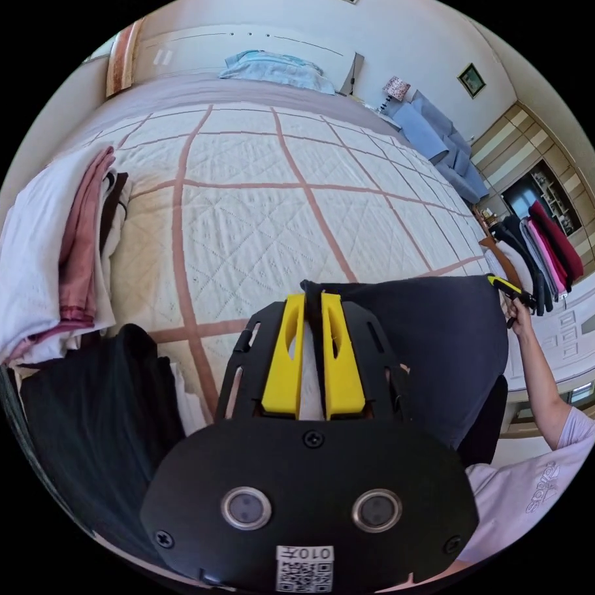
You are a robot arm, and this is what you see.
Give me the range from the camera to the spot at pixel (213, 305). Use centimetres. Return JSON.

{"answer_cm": 17}

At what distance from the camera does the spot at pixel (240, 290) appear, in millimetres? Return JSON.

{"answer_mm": 182}

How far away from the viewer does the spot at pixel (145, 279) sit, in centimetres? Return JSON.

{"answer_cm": 16}

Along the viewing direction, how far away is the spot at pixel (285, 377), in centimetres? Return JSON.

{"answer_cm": 7}

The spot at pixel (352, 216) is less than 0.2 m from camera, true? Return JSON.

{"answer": false}

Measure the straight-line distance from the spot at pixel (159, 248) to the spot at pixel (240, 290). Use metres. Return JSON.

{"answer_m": 0.11}

